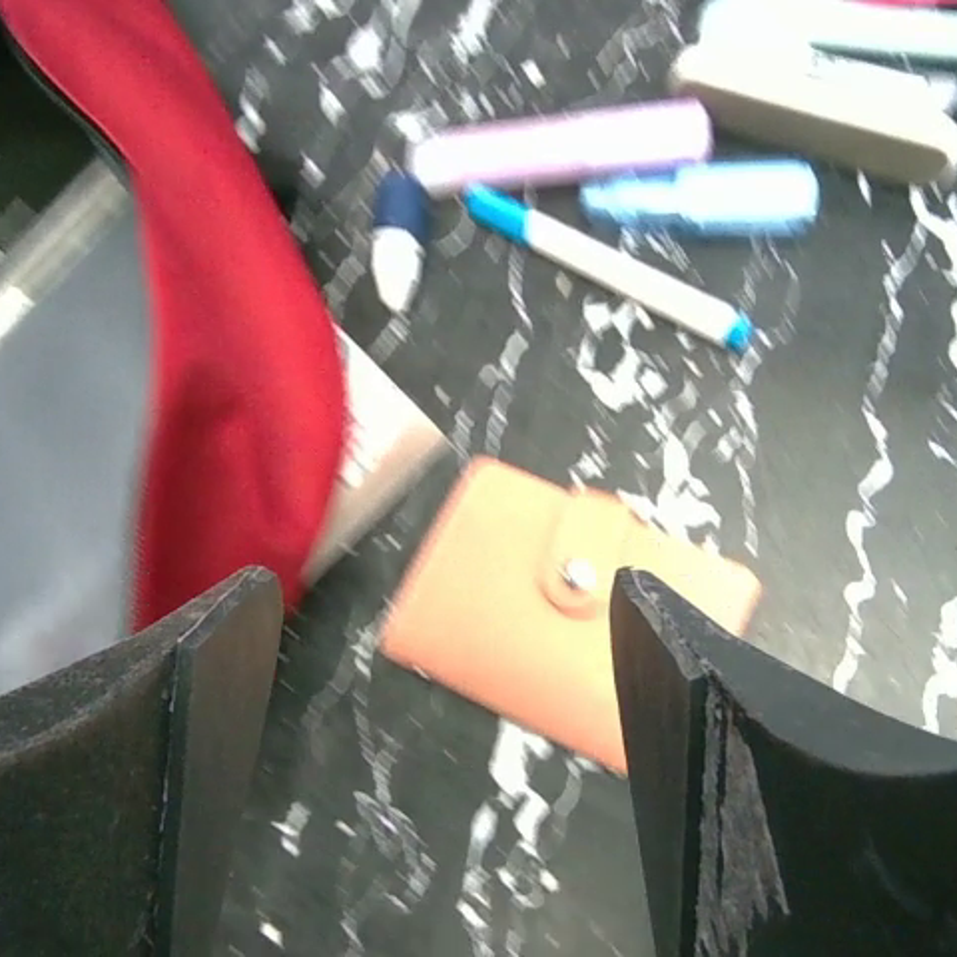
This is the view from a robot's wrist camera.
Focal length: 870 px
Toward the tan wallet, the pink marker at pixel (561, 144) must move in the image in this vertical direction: down.
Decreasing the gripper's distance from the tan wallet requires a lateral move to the right.
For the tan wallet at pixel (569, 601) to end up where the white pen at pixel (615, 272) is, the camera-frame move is 2.2 cm right, 11.7 cm up and 4.6 cm forward.
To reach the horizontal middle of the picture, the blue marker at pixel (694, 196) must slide left.
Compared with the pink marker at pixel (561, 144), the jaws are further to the left in the image.
